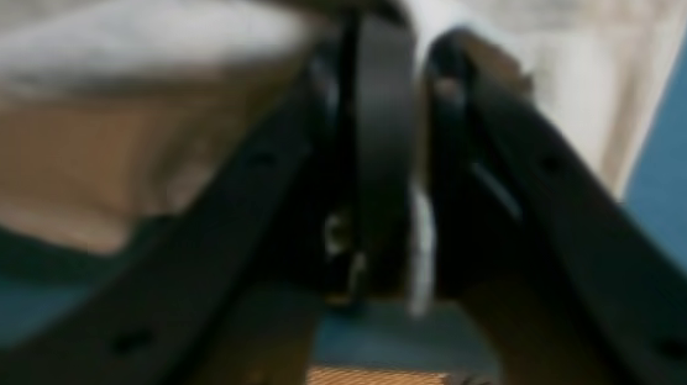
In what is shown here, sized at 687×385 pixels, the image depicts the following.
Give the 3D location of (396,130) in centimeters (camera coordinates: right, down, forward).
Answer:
(0.7, -0.9, 9.4)

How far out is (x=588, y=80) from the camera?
0.200m

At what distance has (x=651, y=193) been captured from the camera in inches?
7.85

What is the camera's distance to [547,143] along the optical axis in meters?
0.085

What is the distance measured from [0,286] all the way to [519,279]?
21.7 cm

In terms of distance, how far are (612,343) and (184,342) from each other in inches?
1.43

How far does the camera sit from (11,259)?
0.247 m

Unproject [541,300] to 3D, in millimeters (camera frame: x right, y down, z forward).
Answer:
(21, 11, 72)

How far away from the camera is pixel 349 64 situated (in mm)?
102

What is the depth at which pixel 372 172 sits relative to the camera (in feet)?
0.311

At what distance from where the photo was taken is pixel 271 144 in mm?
88

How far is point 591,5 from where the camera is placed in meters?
0.198

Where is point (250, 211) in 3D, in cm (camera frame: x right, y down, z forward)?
(-1.0, 0.2, 7.7)

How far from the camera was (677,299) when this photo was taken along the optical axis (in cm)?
6.2
